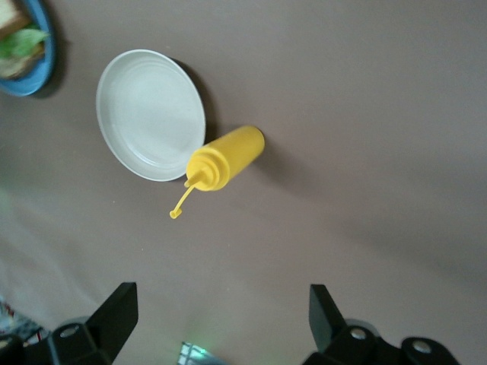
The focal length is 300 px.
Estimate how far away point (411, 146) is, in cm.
35.1
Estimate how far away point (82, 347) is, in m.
0.098
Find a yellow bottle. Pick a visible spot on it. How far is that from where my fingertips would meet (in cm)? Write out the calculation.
Where the fingertips would meet: at (226, 290), depth ≈ 16.4 cm
Yellow bottle: at (215, 163), depth ≈ 29.1 cm
Ahead = object depth − fingertip depth = 29.1 − 16.4 = 12.7 cm
Right of the fingertips ≈ -1.8 cm
Down from the fingertips ≈ -8.0 cm
Total distance = √(ahead² + right² + down²) = √(12.7² + (-1.8)² + (-8.0)²) = 15.1 cm
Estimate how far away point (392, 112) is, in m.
0.347
